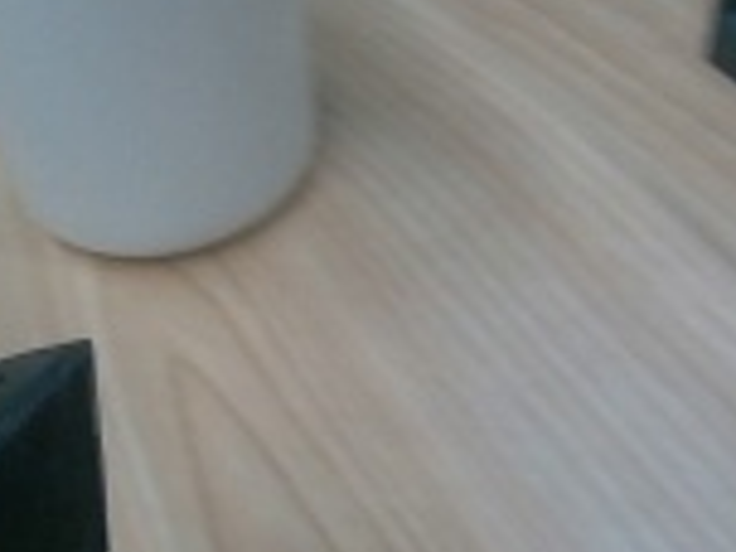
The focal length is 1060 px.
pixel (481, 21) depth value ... 0.264 m
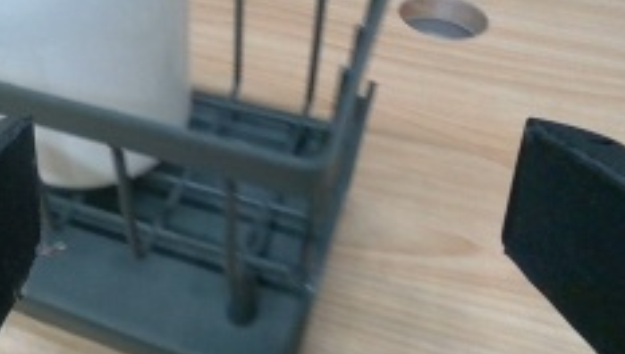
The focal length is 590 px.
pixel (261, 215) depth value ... 0.186 m
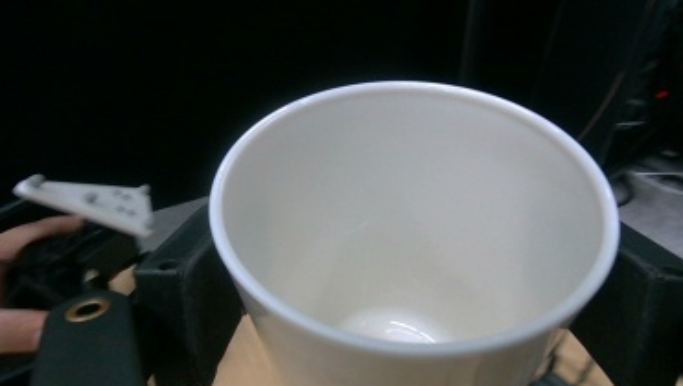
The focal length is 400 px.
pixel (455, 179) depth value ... 0.111 m
